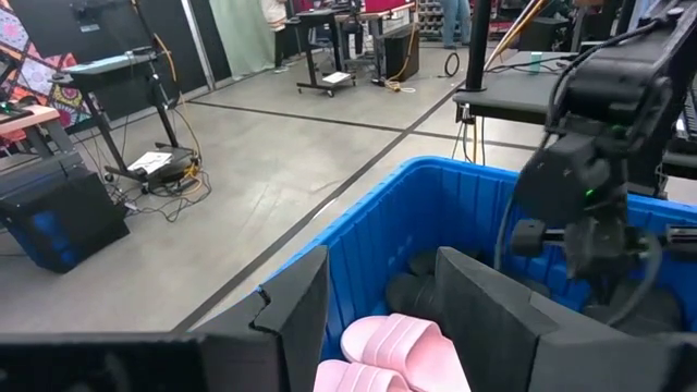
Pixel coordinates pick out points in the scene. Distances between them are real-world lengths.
* **point-to-point distance the spot at pixel x=9, y=246–the spot at pixel x=412, y=53:** 4.2 meters
* **the spot at pixel x=178, y=197 depth from viewpoint:** 2.7 meters
* **depth difference (the spot at pixel x=205, y=271 farther than the spot at pixel x=591, y=212):** 1.7 meters
* **more distant: the spot at pixel x=9, y=246 or the spot at pixel x=1, y=135:** the spot at pixel x=9, y=246
* **straight-line distance the spot at pixel x=513, y=96 to the spot at pixel x=1, y=135:** 2.7 meters
* **the spot at pixel x=412, y=53 depth estimate:** 4.3 meters
